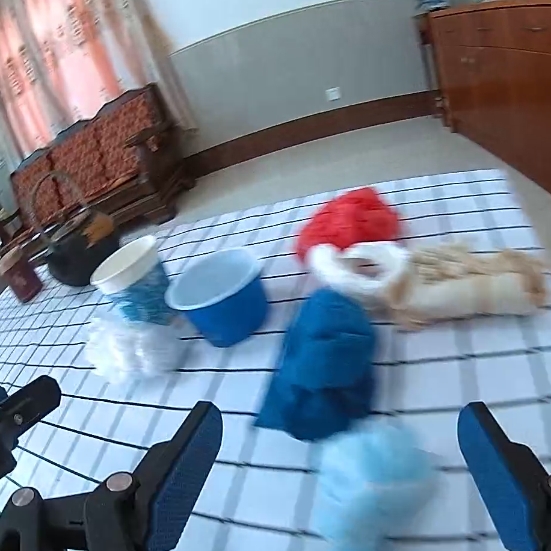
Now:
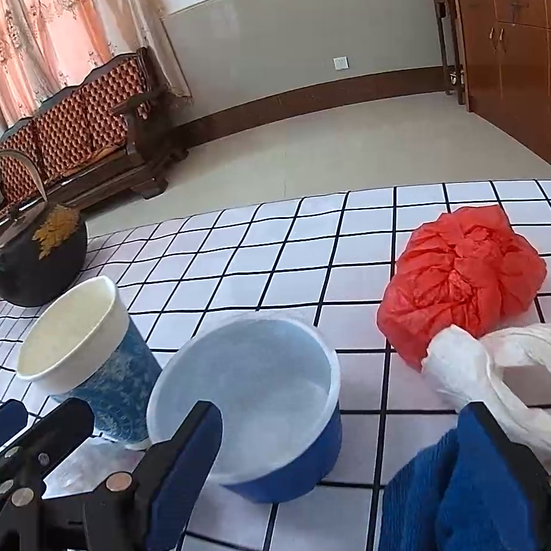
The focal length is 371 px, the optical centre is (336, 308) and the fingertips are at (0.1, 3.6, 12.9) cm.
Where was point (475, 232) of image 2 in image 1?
[349, 201]
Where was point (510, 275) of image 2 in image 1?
[370, 221]
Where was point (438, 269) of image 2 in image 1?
[323, 222]
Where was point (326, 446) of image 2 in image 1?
[256, 313]
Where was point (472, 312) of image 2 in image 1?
[340, 240]
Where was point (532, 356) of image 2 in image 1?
[364, 253]
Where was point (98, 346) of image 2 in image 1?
[145, 263]
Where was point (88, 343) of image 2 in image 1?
[140, 260]
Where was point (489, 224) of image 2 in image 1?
[360, 196]
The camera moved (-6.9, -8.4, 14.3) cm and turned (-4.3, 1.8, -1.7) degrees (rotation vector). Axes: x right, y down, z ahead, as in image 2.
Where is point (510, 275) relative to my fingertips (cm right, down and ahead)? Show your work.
Same point in image 1: (370, 221)
Lens distortion: too large to triangulate
Estimated depth ≈ 17.6 cm
Right of the camera ≈ 9.0 cm
Down from the camera ≈ -1.7 cm
From the fingertips = (right, down, depth) - fingertips = (9.0, -1.7, 17.6) - (0.1, 3.6, 12.9) = (8.9, -5.3, 4.7) cm
Would closing now pinch that exact spot? no
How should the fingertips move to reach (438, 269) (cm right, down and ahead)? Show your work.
Same point in image 1: (323, 222)
Lens distortion: small
Without the rotation = (323, 222) rotated by (4.3, -1.8, 1.7) degrees = (314, 191)
Parallax in x = 314 - 438 = -124 px
Pixels from centre = 314 - 336 = -22 px
Depth = (focal length × move right - pixels from centre × move ahead) / parallax = (371 × (-6.9) - (-22) × 14.3) / (-124) = (-2559.9 - (-314.6)) / (-124) = -2245.3 / (-124) = 18.1 cm
Right of the camera ≈ 5.1 cm
Down from the camera ≈ -2.0 cm
From the fingertips = (right, down, depth) - fingertips = (5.1, -2.0, 18.1) - (0.1, 3.6, 12.9) = (5.0, -5.6, 5.2) cm
Would closing now pinch that exact spot? no
